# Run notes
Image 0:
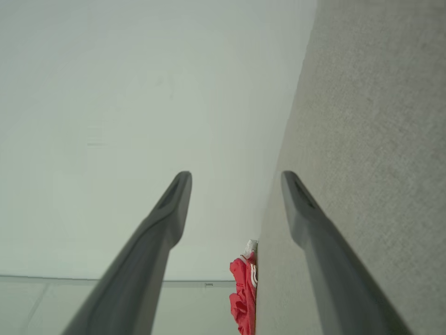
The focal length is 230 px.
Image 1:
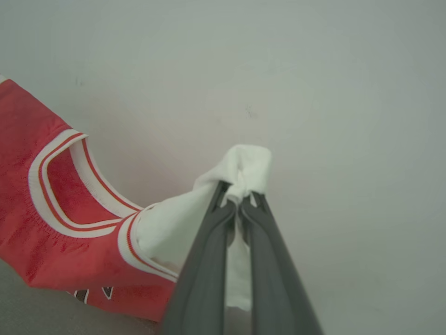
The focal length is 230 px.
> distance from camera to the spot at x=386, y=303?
Approximately 29.5 centimeters.
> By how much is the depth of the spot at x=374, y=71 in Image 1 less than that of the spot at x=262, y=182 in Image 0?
58.9 centimeters.
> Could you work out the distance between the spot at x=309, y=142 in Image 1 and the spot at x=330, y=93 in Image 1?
Approximately 5.7 centimeters.
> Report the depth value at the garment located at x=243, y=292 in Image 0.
Approximately 63.2 centimeters.
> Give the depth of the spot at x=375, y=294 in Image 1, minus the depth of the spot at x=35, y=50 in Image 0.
-25.1 centimeters.
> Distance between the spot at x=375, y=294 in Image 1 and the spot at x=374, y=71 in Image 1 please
Approximately 29.2 centimeters.
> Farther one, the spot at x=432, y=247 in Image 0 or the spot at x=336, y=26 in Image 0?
The spot at x=336, y=26 in Image 0.
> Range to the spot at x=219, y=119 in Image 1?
Approximately 28.5 centimeters.
